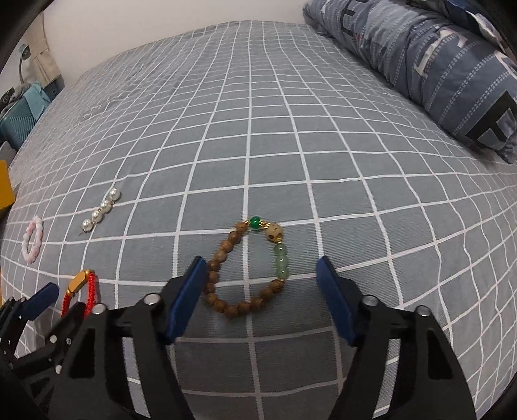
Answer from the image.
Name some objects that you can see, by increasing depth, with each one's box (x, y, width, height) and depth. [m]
brown wooden bead bracelet: [204, 216, 85, 103]; 0.126 m
white pearl hair clip: [79, 187, 42, 48]; 0.148 m

